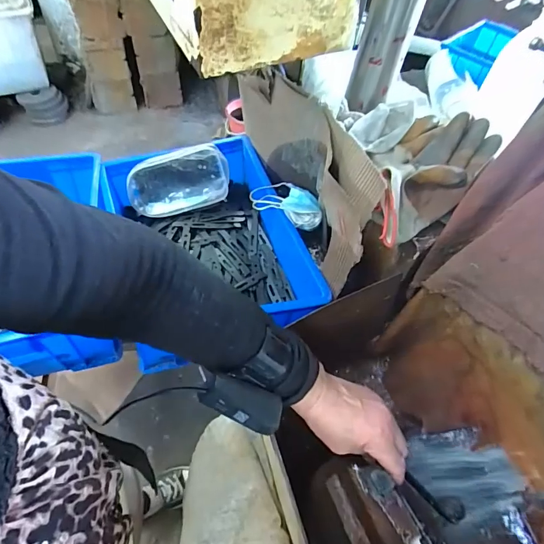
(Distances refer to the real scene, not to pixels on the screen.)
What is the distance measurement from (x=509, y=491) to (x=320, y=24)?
533 millimetres

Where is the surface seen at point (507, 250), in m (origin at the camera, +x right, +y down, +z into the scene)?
(0.221, -0.020, 0.379)

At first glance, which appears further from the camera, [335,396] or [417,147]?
[417,147]

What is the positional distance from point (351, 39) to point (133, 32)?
1678mm

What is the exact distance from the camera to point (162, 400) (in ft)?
3.90

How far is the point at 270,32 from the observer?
0.42 metres

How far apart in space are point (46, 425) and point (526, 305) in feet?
1.26

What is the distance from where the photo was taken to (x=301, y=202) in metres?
0.67

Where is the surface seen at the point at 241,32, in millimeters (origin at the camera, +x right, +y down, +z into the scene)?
(-32, -250, 405)

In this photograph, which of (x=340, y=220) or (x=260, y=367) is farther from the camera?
(x=340, y=220)

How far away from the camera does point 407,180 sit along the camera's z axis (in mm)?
484

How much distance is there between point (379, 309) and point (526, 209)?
0.671 feet

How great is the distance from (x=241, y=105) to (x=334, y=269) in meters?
1.56

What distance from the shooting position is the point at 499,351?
390 mm

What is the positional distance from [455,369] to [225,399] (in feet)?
0.97

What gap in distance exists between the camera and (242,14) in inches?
15.43

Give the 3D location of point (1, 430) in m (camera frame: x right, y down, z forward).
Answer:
(-0.120, 0.070, 0.165)

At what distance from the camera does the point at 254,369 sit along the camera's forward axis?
0.35 metres

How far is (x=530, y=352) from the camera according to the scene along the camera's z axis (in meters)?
0.36

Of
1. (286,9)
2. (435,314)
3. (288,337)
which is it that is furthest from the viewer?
(435,314)

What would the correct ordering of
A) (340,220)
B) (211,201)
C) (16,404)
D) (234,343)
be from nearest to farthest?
(16,404) → (234,343) → (340,220) → (211,201)

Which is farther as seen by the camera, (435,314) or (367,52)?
(367,52)

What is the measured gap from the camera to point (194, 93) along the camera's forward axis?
6.575 ft
